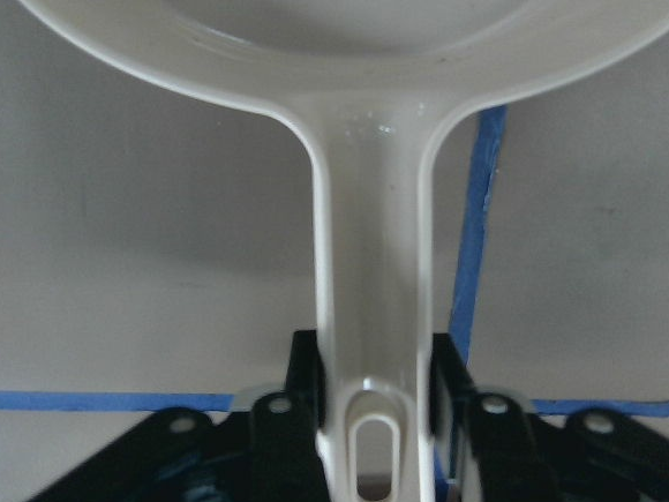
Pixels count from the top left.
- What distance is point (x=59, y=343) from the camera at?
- 21.5 cm or so.
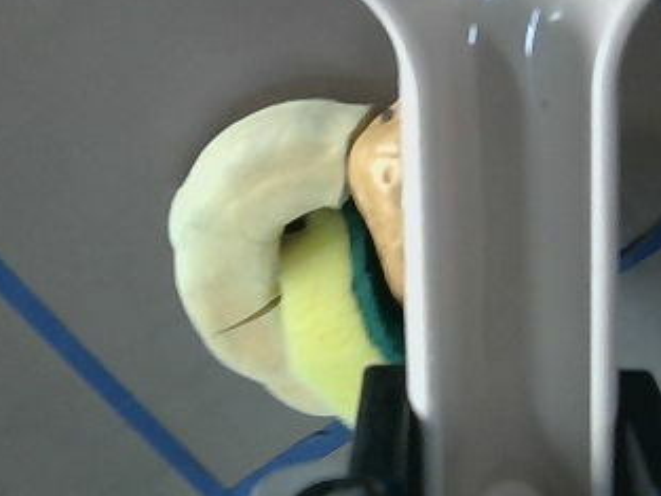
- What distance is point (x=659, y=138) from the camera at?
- 28.8 cm or so.
